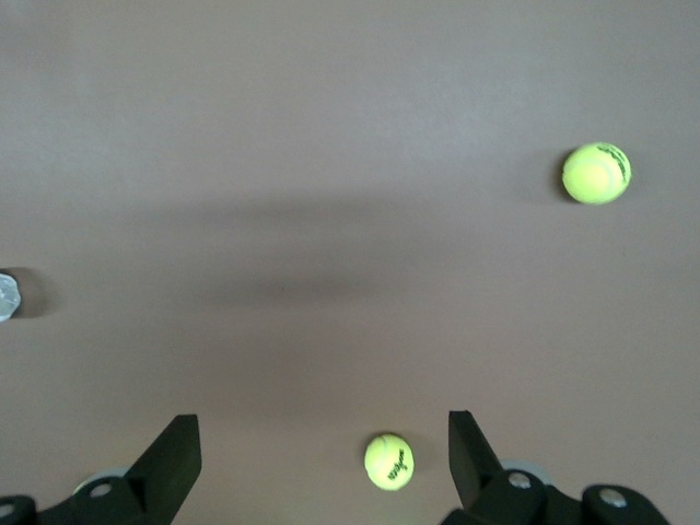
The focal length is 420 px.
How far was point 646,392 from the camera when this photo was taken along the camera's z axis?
22.40 inches

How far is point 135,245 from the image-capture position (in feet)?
1.888

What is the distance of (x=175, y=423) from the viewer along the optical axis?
15.2 cm

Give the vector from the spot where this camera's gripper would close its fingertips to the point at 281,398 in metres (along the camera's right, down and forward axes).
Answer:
(-0.093, 0.137, 0.453)

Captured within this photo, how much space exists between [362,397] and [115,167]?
1.502ft

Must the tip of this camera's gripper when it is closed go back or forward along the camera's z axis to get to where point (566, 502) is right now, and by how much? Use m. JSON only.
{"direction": "back", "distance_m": 0.061}

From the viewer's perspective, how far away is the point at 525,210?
0.523m

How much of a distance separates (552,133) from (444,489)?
0.522m

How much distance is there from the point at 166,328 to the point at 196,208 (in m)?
0.182

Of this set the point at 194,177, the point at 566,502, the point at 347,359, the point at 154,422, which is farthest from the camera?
the point at 154,422

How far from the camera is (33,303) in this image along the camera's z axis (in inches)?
24.01

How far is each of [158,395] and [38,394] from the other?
194 millimetres

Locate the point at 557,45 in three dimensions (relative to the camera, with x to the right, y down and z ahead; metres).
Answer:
(0.232, -0.248, 0.475)

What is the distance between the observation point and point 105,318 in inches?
23.89

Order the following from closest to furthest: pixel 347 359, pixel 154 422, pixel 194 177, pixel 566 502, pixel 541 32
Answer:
pixel 566 502, pixel 541 32, pixel 194 177, pixel 347 359, pixel 154 422

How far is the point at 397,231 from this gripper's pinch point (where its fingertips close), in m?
0.398

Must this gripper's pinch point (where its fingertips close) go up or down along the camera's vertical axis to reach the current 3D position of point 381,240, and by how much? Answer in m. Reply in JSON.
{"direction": "up", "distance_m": 0.091}

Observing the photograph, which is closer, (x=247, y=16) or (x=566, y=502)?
(x=566, y=502)

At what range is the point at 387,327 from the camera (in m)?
0.576

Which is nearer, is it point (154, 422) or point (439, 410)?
point (439, 410)

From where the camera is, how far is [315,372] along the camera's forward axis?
1.975ft

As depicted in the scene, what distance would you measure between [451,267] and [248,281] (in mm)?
271

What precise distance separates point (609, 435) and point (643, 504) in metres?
0.609

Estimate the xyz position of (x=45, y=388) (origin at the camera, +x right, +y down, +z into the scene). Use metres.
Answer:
(-0.473, 0.192, 0.645)

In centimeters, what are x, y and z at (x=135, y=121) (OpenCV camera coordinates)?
(-27.7, -18.1, 53.4)

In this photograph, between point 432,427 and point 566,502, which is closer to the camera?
point 566,502

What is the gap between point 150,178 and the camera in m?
0.551
